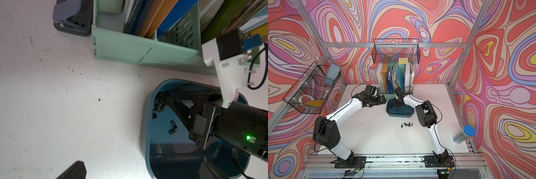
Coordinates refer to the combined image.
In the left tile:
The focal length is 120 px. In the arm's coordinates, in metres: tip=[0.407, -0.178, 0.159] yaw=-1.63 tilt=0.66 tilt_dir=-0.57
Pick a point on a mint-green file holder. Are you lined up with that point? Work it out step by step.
Mint-green file holder: at (127, 50)
Spot straight below the gripper: (115, 136)
Gap right in the picture: about 0.008 m
Gap up in the picture: about 0.130 m
Picture right, in the arm's axes = (cos(yaw), sin(yaw)) = (cos(-1.63), sin(-1.63)) = (-0.059, -0.998)
Picture up, in the arm's axes = (-sin(yaw), cos(yaw)) = (0.998, -0.059)
Move = gap right * picture right + gap up * picture up = 0.008 * (-0.059, -0.998) + 0.130 * (0.998, -0.059) = (0.129, -0.016) m
Target = tip + move = (0.407, -0.178) + (0.129, -0.016) = (0.536, -0.194) m
Length of the move = sqrt(0.129^2 + (-0.016)^2) = 0.130 m
Lined up (within 0.02 m)? 0.130 >= 0.02, so no
